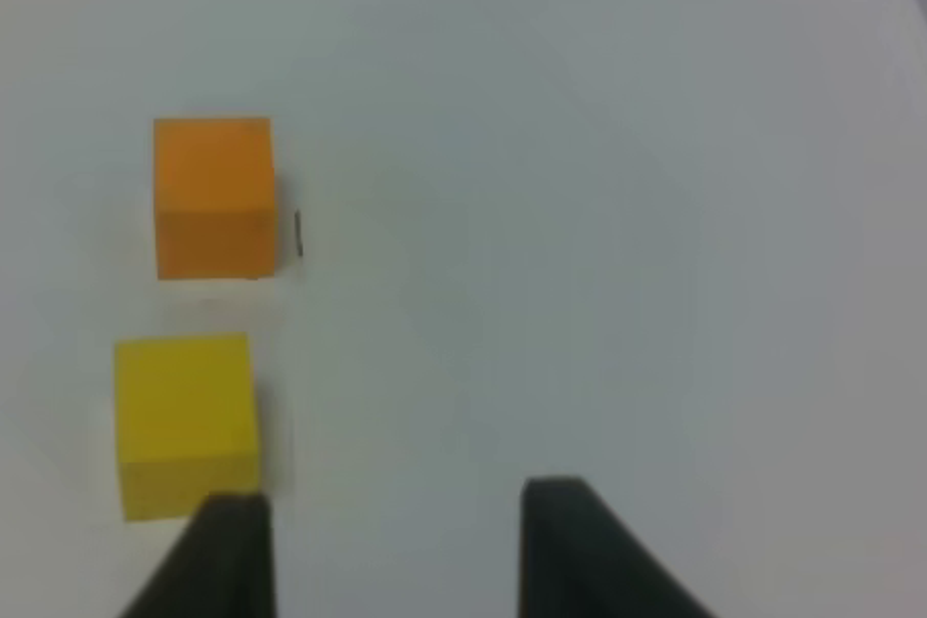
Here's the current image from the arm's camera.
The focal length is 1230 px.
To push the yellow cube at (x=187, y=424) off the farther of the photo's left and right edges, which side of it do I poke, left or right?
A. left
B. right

A.

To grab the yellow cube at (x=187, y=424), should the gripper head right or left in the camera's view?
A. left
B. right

A.

